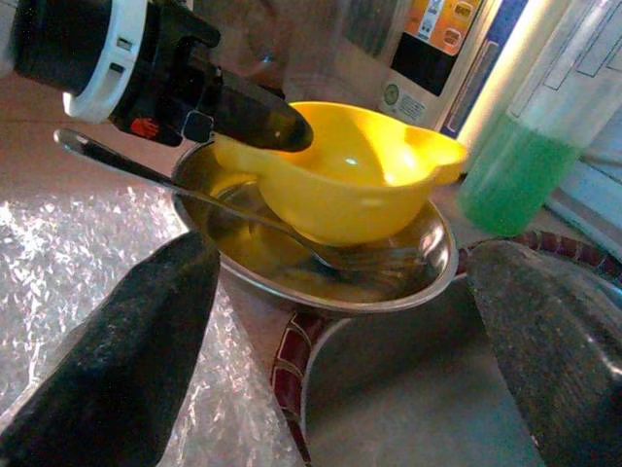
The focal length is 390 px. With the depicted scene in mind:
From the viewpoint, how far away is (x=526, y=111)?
10.52 inches

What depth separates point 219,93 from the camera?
17.2cm

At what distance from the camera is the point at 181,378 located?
0.08m

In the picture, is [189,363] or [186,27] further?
[186,27]

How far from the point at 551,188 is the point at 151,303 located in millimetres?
303

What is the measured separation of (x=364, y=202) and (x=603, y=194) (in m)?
0.33

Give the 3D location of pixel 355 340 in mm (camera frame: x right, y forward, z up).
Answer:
(29, 235, -68)

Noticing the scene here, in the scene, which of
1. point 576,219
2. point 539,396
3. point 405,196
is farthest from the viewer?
point 576,219

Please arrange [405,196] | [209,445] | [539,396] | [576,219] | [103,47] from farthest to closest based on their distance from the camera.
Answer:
[576,219]
[405,196]
[103,47]
[209,445]
[539,396]

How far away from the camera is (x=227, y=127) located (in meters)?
0.18

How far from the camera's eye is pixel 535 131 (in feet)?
0.87

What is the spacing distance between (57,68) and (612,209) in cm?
45.9

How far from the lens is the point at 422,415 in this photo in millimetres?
334

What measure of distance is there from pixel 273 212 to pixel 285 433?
0.414 ft

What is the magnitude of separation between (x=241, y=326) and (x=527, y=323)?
111mm

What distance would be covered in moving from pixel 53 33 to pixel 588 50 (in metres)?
0.28

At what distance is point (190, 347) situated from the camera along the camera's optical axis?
0.08m

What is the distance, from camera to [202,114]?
0.16m

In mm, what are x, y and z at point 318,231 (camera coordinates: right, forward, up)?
(6, 207, -2)

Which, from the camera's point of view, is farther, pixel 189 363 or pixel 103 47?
pixel 103 47

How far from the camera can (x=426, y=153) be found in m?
0.25

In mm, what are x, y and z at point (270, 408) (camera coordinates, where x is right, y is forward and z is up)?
(-13, 134, -62)

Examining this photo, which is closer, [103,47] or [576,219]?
[103,47]
